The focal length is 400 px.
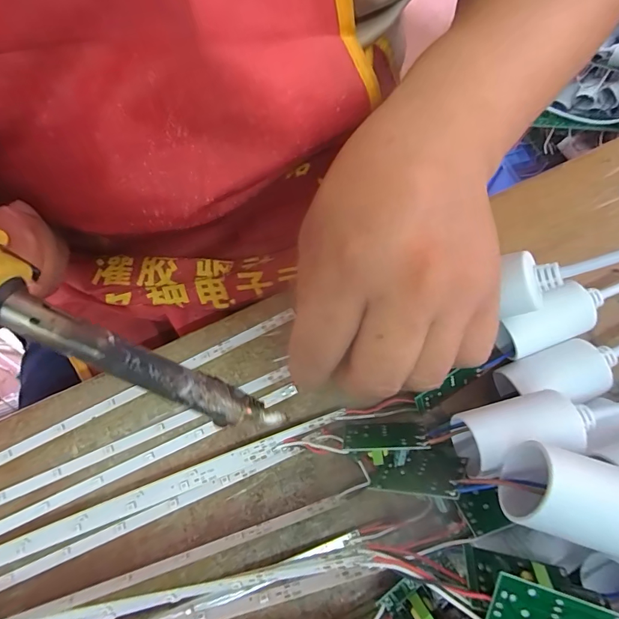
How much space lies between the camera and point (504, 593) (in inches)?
4.75

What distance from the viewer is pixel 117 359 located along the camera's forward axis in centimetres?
13.7

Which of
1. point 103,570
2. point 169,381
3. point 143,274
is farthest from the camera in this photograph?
point 143,274

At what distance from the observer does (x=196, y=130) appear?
190mm

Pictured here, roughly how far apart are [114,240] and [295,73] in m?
0.15

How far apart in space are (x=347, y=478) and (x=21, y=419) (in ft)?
0.55

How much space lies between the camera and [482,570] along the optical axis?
139 millimetres

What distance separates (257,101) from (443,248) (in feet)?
0.38

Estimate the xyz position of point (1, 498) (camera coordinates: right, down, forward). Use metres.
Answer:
(-0.144, 0.088, 0.191)

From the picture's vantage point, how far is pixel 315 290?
14.6cm

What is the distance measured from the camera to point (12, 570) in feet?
0.60

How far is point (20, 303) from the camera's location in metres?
0.13

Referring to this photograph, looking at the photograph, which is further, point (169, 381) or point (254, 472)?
point (254, 472)

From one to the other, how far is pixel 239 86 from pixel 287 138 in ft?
0.11

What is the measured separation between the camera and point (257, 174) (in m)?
0.21

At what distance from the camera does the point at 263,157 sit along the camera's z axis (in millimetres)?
204

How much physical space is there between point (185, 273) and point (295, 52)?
144 millimetres

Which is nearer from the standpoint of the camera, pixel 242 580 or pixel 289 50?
pixel 242 580

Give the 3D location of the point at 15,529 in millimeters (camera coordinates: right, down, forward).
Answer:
(-135, 101, 188)

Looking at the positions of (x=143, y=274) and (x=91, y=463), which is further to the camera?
(x=143, y=274)

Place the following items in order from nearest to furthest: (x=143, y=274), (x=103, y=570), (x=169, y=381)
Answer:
(x=169, y=381), (x=103, y=570), (x=143, y=274)

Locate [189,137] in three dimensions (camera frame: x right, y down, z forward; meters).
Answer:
(-0.056, -0.081, 0.193)

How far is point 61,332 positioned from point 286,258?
0.580 feet
